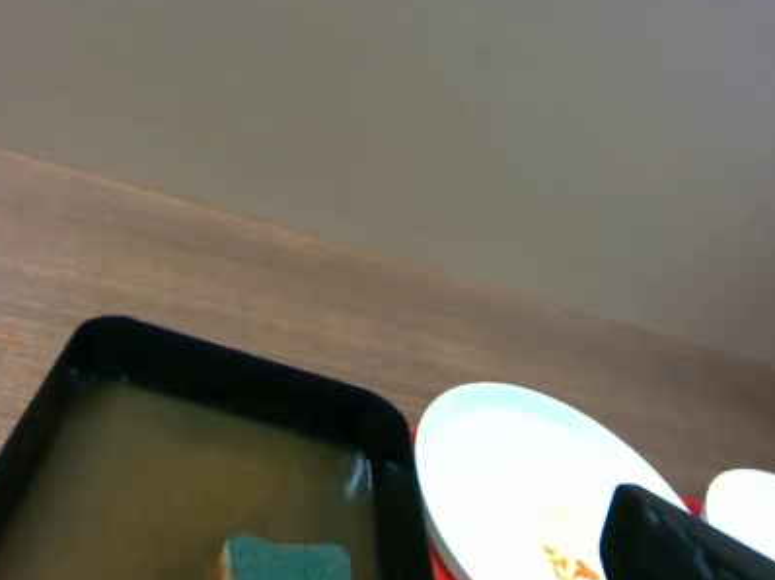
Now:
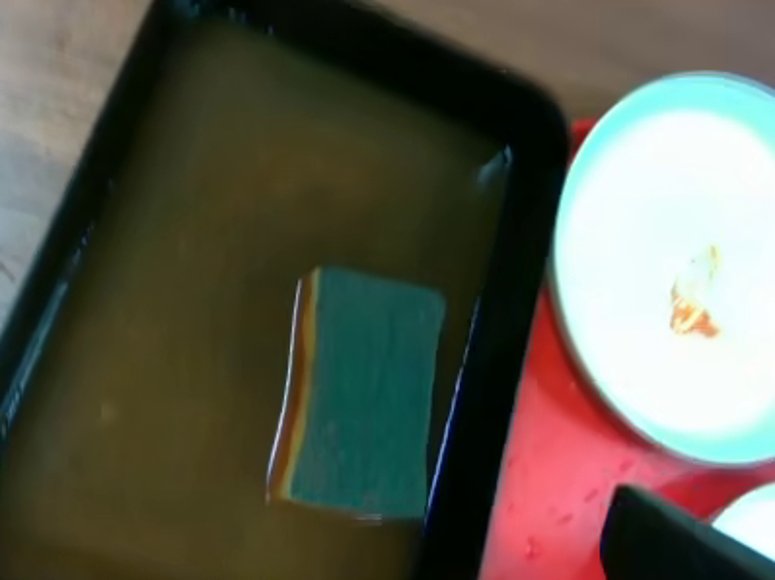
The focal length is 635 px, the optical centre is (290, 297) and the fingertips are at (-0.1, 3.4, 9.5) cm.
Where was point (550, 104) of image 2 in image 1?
[383, 400]
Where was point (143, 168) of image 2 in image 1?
[46, 491]
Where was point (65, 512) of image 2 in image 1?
out of view
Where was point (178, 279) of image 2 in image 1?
out of view
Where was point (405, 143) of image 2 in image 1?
[279, 457]
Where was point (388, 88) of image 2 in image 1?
[256, 417]
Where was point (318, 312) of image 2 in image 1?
[232, 576]
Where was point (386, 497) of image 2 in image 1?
out of view
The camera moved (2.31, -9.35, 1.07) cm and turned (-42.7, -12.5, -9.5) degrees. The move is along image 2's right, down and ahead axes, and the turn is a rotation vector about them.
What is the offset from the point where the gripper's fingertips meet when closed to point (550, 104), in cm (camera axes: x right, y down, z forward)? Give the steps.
Match in image 1: (383, 400)
Lens distortion: small
Corrected for the turn = (383, 400) rotated by (42.7, 12.5, 9.5) degrees = (593, -99)
Disparity in y = -99 - 104 = -203 px
Pixels from centre = -99 - 297 = -396 px
Depth = (focal length * move down - pixels from centre * move ahead) / disparity = (635 * (-9.35) - (-396) * 1.07) / (-203) = (-5937.25 - (-423.72)) / (-203) = -5513.53 / (-203) = 27.2 cm
Right of the camera = (x - centre x) * depth / focal length = (550 - 290) * 27.2 / 635 = 11.1 cm
Down from the camera = (y - centre y) * depth / focal length = (104 - 297) * 27.2 / 635 = -8.3 cm
From the fingertips = (right, down, depth) - fingertips = (11.1, -8.3, 27.2) - (-0.1, 3.4, 9.5) = (11.2, -11.7, 17.7) cm
Is that point where the fingertips would close? no
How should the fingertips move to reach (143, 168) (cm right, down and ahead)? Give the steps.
Match in image 1: (46, 491)
Lens distortion: small
Corrected for the turn = (46, 491) rotated by (42.7, 12.5, 9.5) degrees = (200, -40)
Disparity in y = -40 - 168 = -208 px
Pixels from centre = -40 - 297 = -337 px
Depth = (focal length * move down - pixels from centre * move ahead) / disparity = (635 * (-9.35) - (-337) * 1.07) / (-208) = (-5937.25 - (-360.59)) / (-208) = -5576.66 / (-208) = 26.8 cm
Right of the camera = (x - centre x) * depth / focal length = (143 - 290) * 26.8 / 635 = -6.2 cm
Down from the camera = (y - centre y) * depth / focal length = (168 - 297) * 26.8 / 635 = -5.4 cm
From the fingertips = (right, down, depth) - fingertips = (-6.2, -5.4, 26.8) - (-0.1, 3.4, 9.5) = (-6.1, -8.8, 17.3) cm
Is that point where the fingertips would close? no
